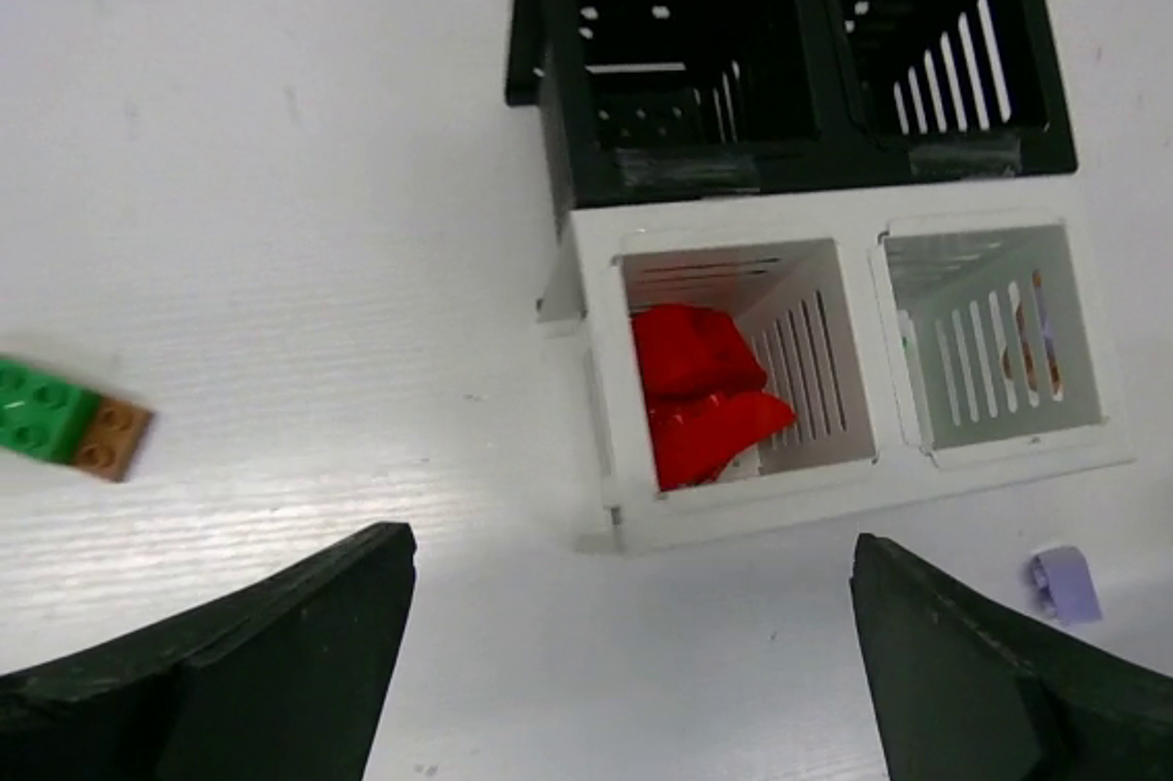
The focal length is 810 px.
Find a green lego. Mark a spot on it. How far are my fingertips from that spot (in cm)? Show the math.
Where the fingertips would meet: at (627, 548), depth ≈ 14.9 cm
Green lego: at (48, 410), depth ≈ 29.6 cm
Forward = object depth - fingertip depth = 29.6 - 14.9 = 14.7 cm
Right of the fingertips ≈ -22.0 cm
Down from the fingertips ≈ -3.4 cm
Straight-line distance = √(forward² + right² + down²) = √(14.7² + (-22.0)² + (-3.4)²) = 26.7 cm
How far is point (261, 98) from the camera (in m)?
0.352
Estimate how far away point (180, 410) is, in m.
0.331
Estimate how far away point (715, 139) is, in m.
0.367
